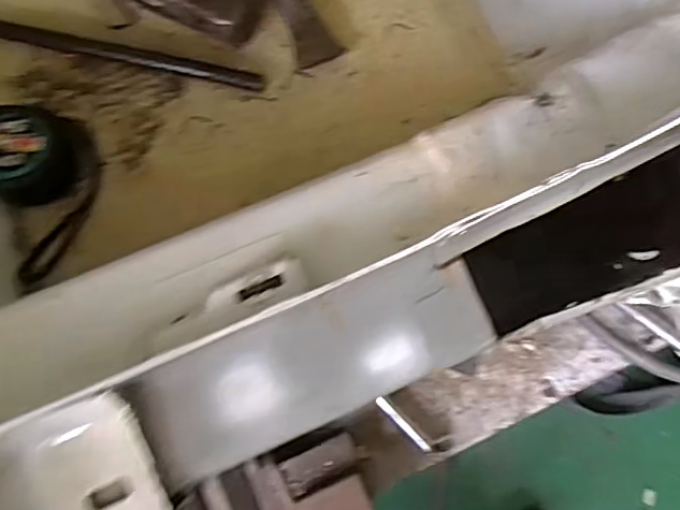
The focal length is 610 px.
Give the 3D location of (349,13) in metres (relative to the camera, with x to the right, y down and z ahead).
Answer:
(0.007, -0.178, 0.436)

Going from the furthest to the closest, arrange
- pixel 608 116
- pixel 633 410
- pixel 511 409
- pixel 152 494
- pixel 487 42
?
pixel 633 410, pixel 511 409, pixel 487 42, pixel 608 116, pixel 152 494

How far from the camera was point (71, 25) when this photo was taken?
1.467 ft

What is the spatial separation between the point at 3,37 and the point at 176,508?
1.185ft

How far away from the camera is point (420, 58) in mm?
429

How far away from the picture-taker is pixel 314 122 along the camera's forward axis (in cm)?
43.0

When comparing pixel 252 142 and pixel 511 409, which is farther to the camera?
pixel 511 409

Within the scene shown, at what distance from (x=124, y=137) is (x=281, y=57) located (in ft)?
0.42

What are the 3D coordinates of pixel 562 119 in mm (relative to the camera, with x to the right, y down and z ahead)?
(122, -74, 326)

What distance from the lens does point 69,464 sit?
11.70 inches

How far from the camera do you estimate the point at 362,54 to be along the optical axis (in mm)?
434

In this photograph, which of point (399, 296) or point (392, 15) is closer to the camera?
point (399, 296)

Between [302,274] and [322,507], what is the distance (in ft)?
1.57

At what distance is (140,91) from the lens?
44.8 centimetres

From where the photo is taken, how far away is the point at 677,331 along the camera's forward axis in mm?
753

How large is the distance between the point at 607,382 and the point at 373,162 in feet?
3.66

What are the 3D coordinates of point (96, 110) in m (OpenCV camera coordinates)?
(-0.178, -0.106, 0.443)

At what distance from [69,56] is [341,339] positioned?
0.31 metres

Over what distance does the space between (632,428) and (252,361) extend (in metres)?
1.16

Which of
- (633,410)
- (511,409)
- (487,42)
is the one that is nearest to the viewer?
(487,42)

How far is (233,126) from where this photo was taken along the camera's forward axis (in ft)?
1.44

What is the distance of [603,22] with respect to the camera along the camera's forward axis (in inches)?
16.38

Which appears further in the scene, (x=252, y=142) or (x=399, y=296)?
(x=252, y=142)
